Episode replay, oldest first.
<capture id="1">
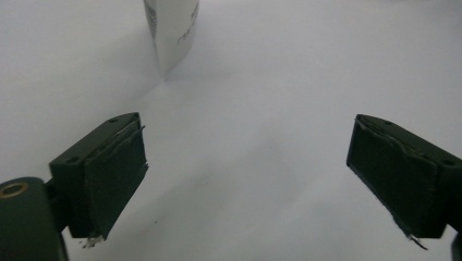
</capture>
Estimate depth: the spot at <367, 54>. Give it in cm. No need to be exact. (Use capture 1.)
23 cm.
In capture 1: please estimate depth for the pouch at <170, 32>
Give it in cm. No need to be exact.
15 cm.
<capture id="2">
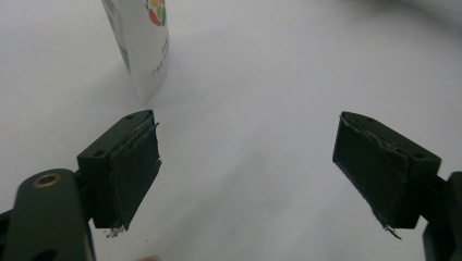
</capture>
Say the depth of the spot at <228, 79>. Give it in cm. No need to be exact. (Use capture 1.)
18 cm.
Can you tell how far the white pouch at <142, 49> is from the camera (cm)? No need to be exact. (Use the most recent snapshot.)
16 cm.
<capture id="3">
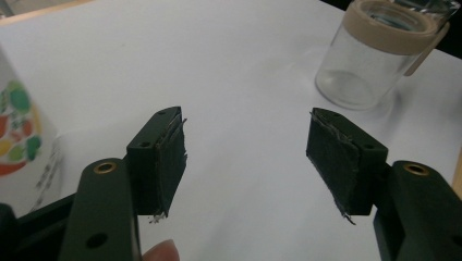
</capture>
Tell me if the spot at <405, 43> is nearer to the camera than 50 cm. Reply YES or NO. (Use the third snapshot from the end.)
YES.
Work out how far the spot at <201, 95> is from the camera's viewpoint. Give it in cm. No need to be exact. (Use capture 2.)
20 cm.
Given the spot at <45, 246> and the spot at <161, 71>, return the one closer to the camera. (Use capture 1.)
The spot at <45, 246>.
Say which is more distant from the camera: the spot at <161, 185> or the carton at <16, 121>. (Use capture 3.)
The carton at <16, 121>.
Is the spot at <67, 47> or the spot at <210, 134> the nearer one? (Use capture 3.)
The spot at <210, 134>.
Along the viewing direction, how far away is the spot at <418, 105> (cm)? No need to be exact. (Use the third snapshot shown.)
29 cm.
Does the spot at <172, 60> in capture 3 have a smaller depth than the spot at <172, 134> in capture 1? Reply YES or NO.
NO.
